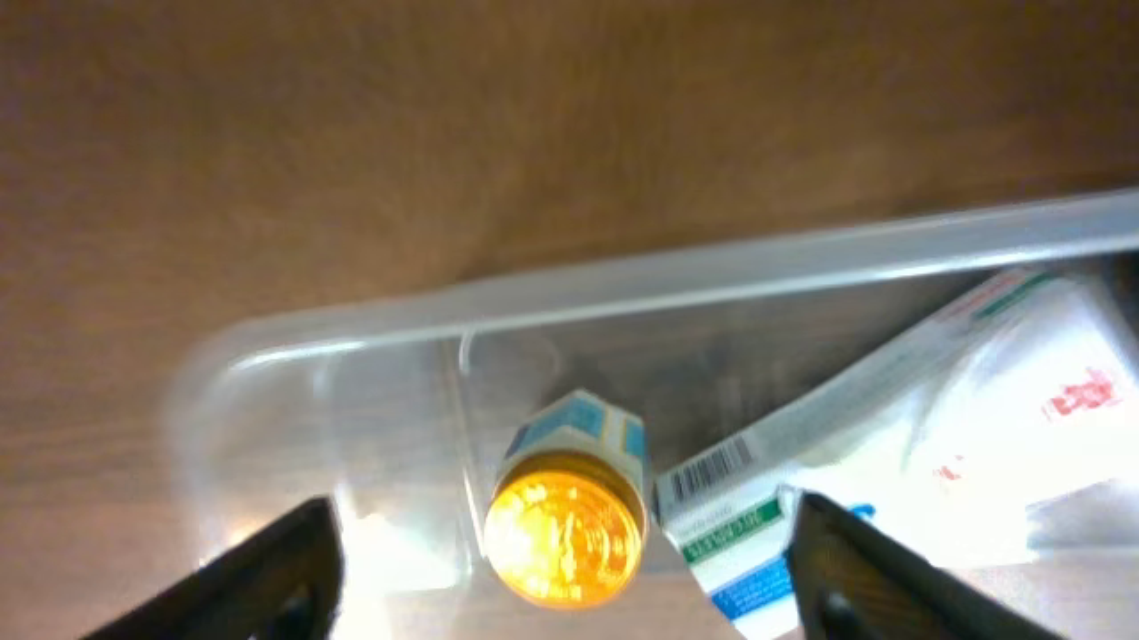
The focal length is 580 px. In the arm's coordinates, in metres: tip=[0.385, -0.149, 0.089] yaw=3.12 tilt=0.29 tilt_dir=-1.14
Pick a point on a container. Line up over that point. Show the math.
Container: at (362, 402)
Going straight down, the gripper lands at: (606, 370)
Offset right in the picture ≈ -0.085 m
Offset up in the picture ≈ -0.016 m
Picture right, in the arm's axes = (cos(yaw), sin(yaw)) = (cos(3.12), sin(3.12)) = (-1.000, 0.022)
Picture up, in the arm's axes = (-sin(yaw), cos(yaw)) = (-0.022, -1.000)
Move = offset right × picture right + offset up × picture up = -0.085 × (-1.000, 0.022) + (-0.016) × (-0.022, -1.000) = (0.085, 0.014) m
Target = tip + move = (0.385, -0.149) + (0.085, 0.014) = (0.470, -0.135) m
Length of the move = √(0.085² + 0.014²) = 0.086 m
Lined up already (within 0.02 m)? 0.086 ≥ 0.02, so no
